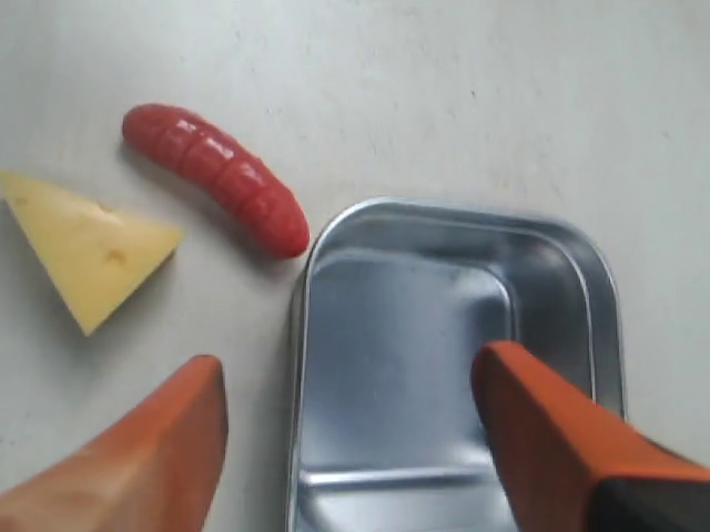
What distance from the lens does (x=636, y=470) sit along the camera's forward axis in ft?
0.234

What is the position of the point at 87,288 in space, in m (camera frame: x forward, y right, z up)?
(0.200, -0.097, -0.017)

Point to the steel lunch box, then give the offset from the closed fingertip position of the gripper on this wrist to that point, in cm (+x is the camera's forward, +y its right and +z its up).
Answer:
(414, 323), offset (15.8, 2.9, -0.8)

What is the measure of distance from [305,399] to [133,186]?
0.124 m

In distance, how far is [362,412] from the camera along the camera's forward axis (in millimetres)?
261

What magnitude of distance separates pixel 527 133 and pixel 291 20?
151 mm

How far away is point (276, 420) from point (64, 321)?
9.9cm

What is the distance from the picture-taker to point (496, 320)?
0.968ft

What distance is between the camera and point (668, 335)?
13.44 inches

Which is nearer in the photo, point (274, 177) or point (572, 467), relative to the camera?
point (572, 467)

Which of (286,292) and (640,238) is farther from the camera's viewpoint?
(640,238)

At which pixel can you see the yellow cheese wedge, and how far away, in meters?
(82,243), 0.202 meters

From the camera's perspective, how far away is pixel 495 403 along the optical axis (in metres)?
0.113

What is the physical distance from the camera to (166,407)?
92mm

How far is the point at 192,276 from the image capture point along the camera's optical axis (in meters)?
0.247

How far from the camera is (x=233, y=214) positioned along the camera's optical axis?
0.241 m

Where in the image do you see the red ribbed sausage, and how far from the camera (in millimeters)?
(216,177), 234 millimeters

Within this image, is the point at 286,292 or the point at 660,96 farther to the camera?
the point at 660,96

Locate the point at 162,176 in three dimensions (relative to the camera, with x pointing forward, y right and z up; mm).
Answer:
(250, -87, 30)

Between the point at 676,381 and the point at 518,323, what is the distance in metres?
0.123
